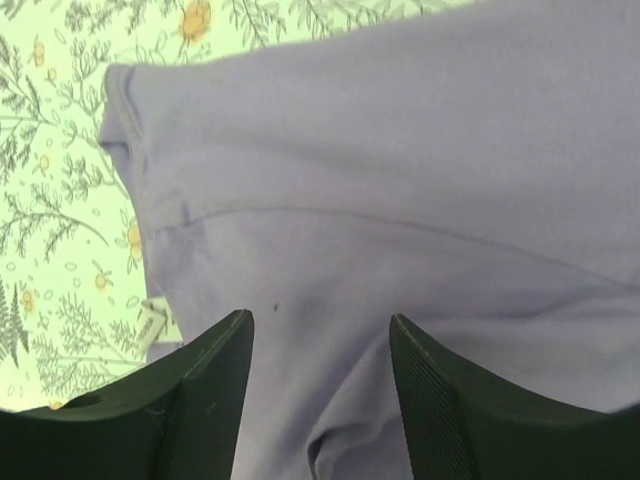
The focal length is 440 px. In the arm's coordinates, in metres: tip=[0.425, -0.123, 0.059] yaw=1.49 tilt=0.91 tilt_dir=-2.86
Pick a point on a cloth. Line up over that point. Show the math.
Cloth: at (465, 171)
Spot straight below the gripper: (358, 308)
Gap right in the image ~ 0.043 m
Gap up in the image ~ 0.055 m
Image right, in the arm's axes = (cos(yaw), sin(yaw)) = (cos(1.49), sin(1.49)) = (0.081, 0.997)
Image up, in the arm's axes = (-sin(yaw), cos(yaw)) = (-0.997, 0.081)
Move = gap right * image right + gap up * image up = 0.043 * (0.081, 0.997) + 0.055 * (-0.997, 0.081) = (-0.051, 0.047) m
Target = tip + move = (0.425, -0.123) + (-0.051, 0.047) = (0.374, -0.076) m
Distance to move = sqrt((-0.051)**2 + 0.047**2) = 0.069 m
Lined up before moving (within 0.02 m)? 0.069 >= 0.02, so no
